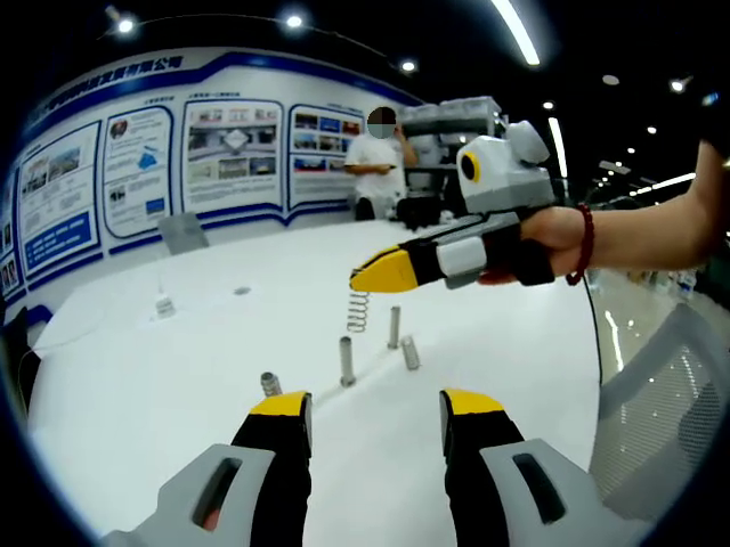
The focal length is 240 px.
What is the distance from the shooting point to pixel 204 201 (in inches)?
63.44

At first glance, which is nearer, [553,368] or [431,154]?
[553,368]

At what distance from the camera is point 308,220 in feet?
7.92

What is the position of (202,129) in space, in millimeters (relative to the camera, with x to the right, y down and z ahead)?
(-1398, -1245, 1349)

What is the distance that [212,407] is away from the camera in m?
0.18

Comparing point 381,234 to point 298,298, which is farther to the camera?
point 381,234

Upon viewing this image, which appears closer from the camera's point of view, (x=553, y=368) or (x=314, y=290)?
(x=553, y=368)

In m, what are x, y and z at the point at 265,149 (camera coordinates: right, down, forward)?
(-0.965, -1.183, 1.832)

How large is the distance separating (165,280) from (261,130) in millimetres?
1883

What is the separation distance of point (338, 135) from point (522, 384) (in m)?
2.73

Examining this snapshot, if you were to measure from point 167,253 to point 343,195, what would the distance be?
194.2 centimetres

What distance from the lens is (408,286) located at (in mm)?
163

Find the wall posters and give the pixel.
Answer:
(138, 171)

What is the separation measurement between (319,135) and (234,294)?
7.563 ft

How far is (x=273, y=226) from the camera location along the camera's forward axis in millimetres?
2160

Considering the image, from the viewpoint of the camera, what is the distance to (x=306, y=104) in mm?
1903

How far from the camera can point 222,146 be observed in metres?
1.54

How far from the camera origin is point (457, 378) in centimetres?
24.5
